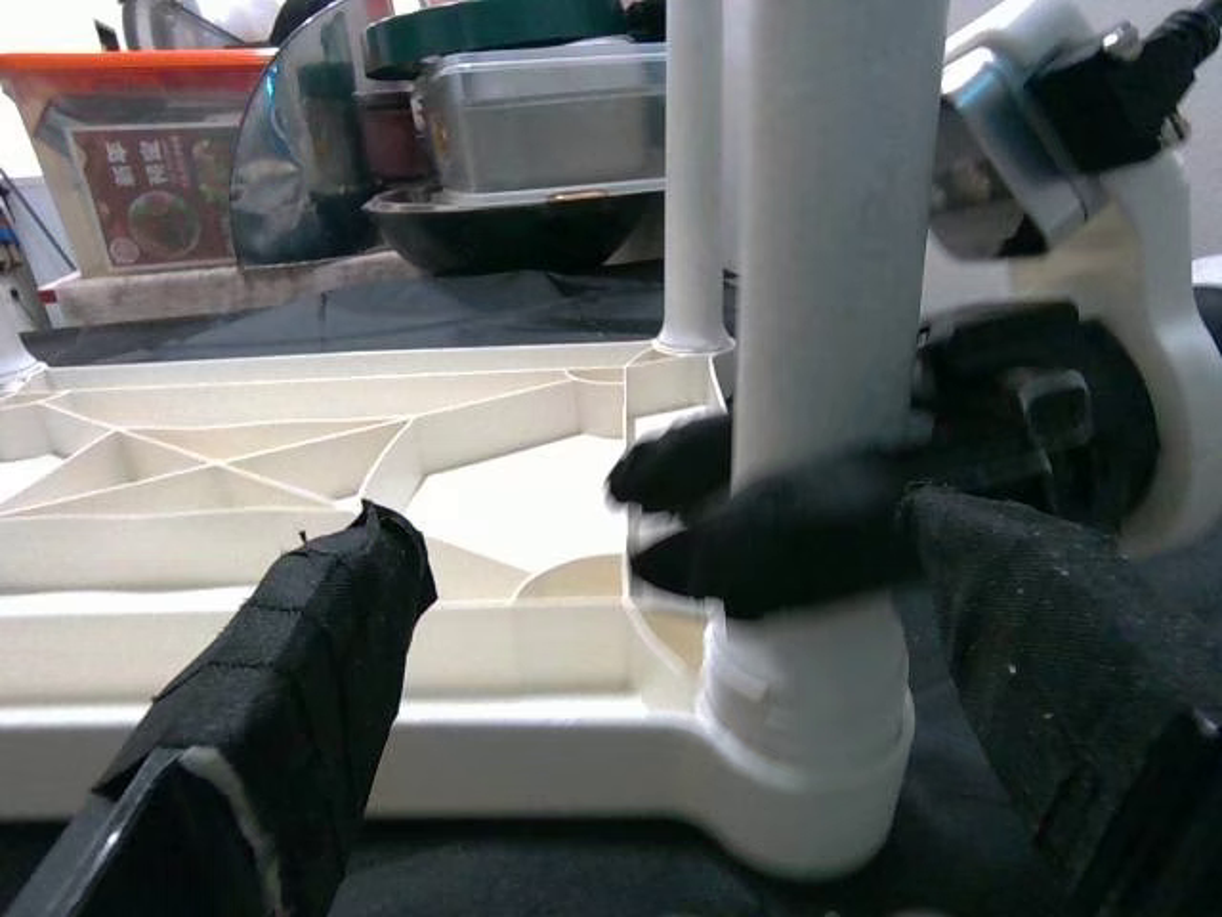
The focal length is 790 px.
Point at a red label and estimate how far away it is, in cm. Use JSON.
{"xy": [159, 180], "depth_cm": 97.6}
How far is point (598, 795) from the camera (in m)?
0.181
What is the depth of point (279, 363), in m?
0.460
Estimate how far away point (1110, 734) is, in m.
0.066
